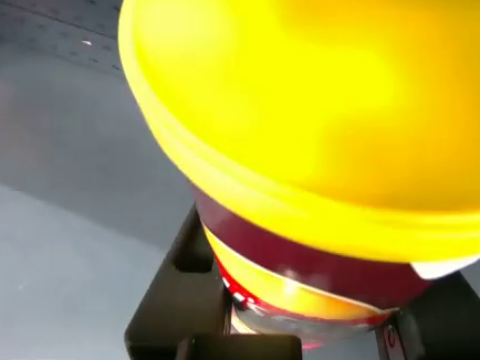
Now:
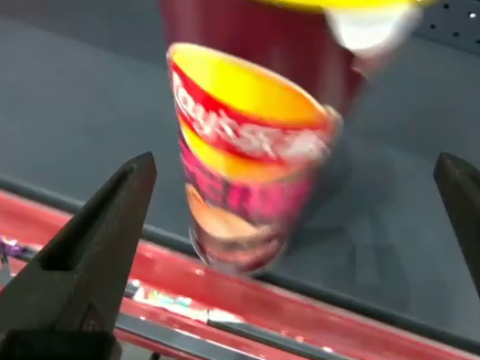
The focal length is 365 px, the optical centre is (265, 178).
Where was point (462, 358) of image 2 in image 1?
out of view
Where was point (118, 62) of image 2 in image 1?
[44, 216]
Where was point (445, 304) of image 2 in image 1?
out of view
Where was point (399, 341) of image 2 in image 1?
out of view
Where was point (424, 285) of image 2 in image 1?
out of view
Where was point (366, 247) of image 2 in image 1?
out of view
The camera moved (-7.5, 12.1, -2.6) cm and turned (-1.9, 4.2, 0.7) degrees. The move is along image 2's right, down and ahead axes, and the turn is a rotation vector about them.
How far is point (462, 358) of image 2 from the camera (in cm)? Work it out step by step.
Match in image 1: out of view, so can't triangulate
Estimated depth: about 22.6 cm
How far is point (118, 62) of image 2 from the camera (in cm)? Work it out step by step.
Match in image 1: (44, 216)
Lens distortion: small
Without the rotation = (44, 216) rotated by (1.9, -4.2, -0.7) degrees = (7, 208)
Disparity in y = 208 - 62 = 146 px
Pixels from centre = 208 - 178 = 30 px
Depth = (focal length * move down - pixels from centre * move ahead) / disparity = (365 * 12.1 - 30 * (-2.6)) / 146 = (4416.5 - (-78)) / 146 = 4494.5 / 146 = 30.8 cm
